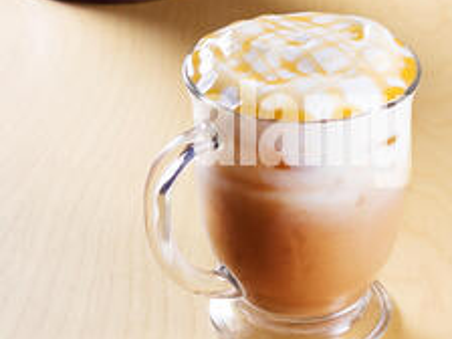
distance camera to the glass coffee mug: 753 mm
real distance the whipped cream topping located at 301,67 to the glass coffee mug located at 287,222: 59 mm
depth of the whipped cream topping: 747 mm
